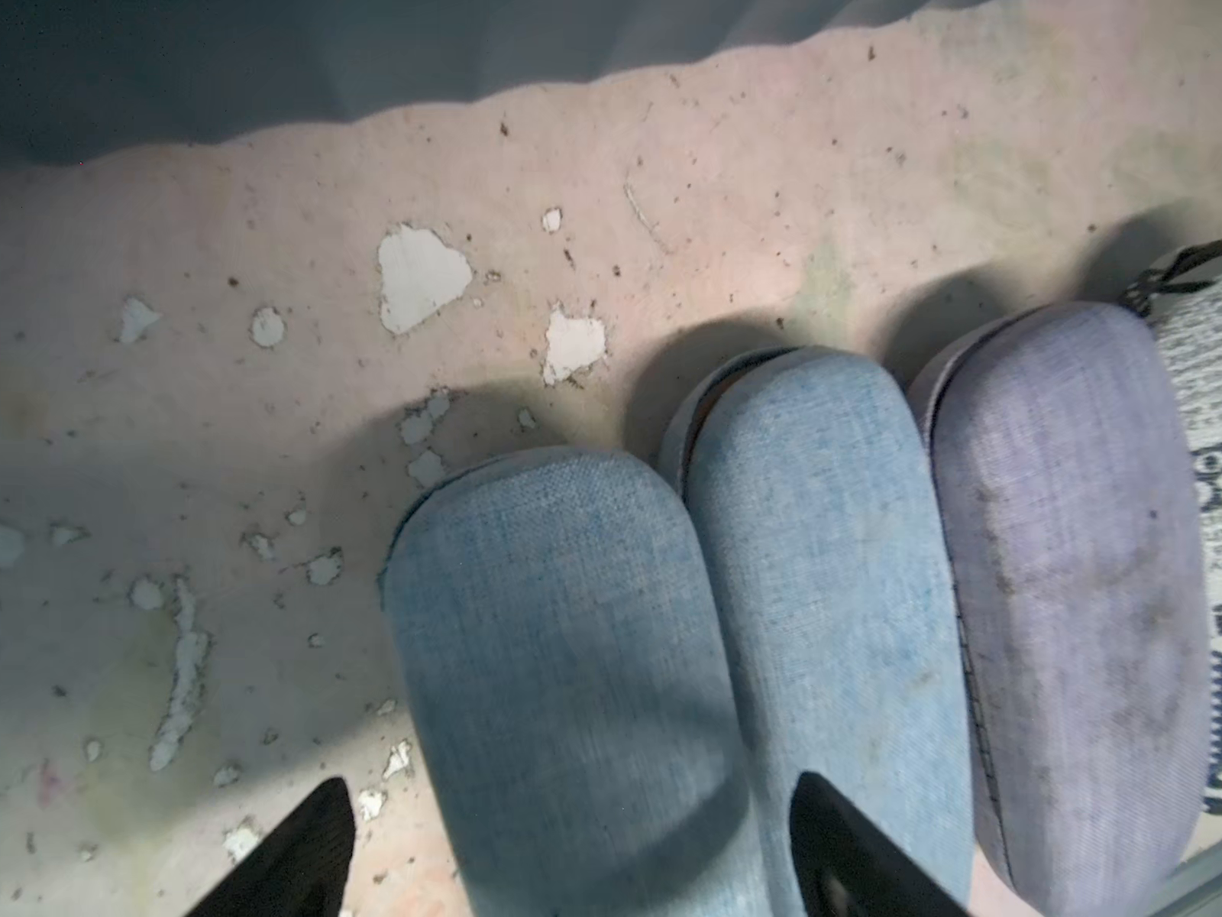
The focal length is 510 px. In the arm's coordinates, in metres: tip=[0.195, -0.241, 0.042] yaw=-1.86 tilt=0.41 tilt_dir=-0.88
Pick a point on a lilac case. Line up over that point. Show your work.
Lilac case: pixel (1060, 555)
Spot straight below the gripper: (572, 778)
Gap right in the image ≈ 0.110 m
Gap up in the image ≈ 0.034 m
Image right, in the arm's axes = (cos(yaw), sin(yaw)) = (cos(-1.86), sin(-1.86)) = (-0.285, -0.958)
Image up, in the arm's axes = (-sin(yaw), cos(yaw)) = (0.958, -0.285)
Move = gap right · image right + gap up · image up = 0.110 · (-0.285, -0.958) + 0.034 · (0.958, -0.285) = (0.001, -0.115) m
New position = tip + move = (0.195, -0.241) + (0.001, -0.115) = (0.196, -0.356) m
Length of the move = √(0.001² + (-0.115)²) = 0.115 m
Lined up before moving (within 0.02 m)? 0.115 ≥ 0.02, so no
